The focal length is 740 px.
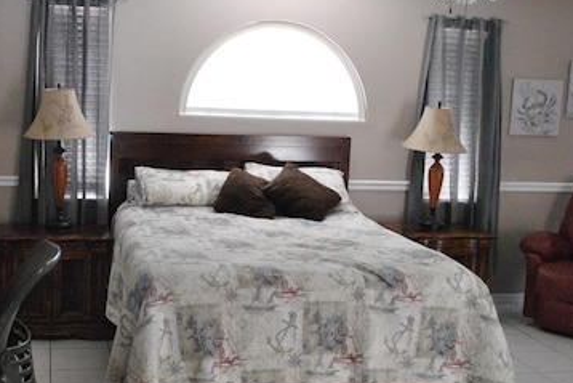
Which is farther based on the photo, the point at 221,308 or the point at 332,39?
the point at 332,39

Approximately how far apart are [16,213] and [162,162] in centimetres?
103

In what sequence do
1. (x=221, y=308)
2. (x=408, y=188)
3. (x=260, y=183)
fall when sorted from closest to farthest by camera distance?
(x=221, y=308) < (x=260, y=183) < (x=408, y=188)

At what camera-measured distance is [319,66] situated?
5.37 metres

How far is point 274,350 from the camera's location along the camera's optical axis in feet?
10.3

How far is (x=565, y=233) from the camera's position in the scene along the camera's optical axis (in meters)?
5.55

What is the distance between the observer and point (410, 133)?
5.53 meters

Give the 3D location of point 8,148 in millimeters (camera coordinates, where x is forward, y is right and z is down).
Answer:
(4690, -1818, -284)

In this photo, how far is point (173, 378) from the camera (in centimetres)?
298

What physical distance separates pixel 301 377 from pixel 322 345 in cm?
16

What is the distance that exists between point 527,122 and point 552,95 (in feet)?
0.93

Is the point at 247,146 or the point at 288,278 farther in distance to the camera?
the point at 247,146

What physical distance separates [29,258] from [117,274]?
1295 mm

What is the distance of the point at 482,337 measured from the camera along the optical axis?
135 inches

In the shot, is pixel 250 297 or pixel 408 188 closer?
pixel 250 297

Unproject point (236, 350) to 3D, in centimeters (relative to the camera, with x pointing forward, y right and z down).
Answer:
(310, -21, 66)

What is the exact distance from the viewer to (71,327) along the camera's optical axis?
440cm

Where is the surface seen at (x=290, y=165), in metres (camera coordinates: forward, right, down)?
(4.93, 0.02, -0.17)

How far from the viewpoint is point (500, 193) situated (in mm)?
5780

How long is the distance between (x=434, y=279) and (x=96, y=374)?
6.09ft

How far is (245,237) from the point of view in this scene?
391 cm

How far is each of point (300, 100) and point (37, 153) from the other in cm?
189

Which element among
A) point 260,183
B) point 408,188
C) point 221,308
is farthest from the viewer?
point 408,188
